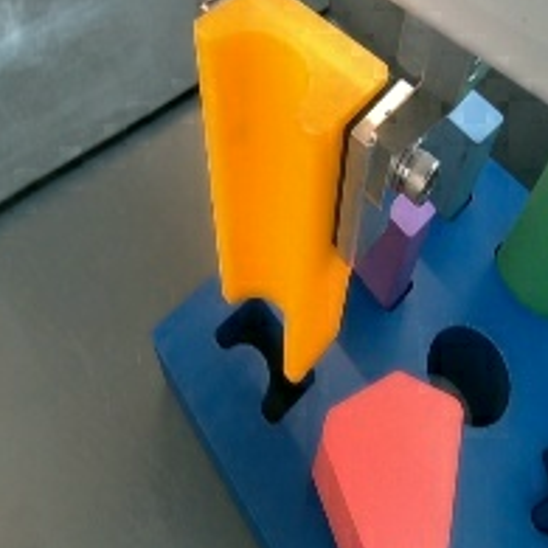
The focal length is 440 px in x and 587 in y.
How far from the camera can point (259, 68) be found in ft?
0.414

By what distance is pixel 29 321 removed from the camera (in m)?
0.292

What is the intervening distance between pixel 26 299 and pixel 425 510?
270mm

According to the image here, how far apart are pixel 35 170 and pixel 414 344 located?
287mm

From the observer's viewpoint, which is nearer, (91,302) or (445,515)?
(445,515)

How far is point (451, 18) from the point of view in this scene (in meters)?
0.072

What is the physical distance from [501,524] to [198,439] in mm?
162

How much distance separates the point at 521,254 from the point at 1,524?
0.306 meters

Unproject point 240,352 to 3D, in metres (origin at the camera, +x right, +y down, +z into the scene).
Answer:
(-0.018, 0.031, 0.232)

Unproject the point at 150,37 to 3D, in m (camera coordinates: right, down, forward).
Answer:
(-0.103, -0.148, 0.360)

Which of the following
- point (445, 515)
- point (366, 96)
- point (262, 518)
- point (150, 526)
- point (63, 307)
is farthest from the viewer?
point (63, 307)

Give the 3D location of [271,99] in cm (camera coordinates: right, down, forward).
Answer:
(-0.1, -4.0, 13.2)

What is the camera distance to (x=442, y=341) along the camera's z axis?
25.0 centimetres

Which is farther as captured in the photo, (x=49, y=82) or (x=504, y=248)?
(x=49, y=82)

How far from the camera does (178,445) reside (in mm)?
262

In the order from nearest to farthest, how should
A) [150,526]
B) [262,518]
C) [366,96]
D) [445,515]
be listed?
1. [366,96]
2. [445,515]
3. [262,518]
4. [150,526]

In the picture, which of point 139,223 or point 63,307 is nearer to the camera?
point 63,307

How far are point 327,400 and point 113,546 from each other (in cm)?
13.1

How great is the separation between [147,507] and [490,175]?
263mm

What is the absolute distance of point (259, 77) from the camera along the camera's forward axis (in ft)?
0.420

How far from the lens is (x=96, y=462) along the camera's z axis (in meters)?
0.257

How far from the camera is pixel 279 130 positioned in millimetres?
138

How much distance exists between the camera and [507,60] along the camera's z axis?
0.069 meters
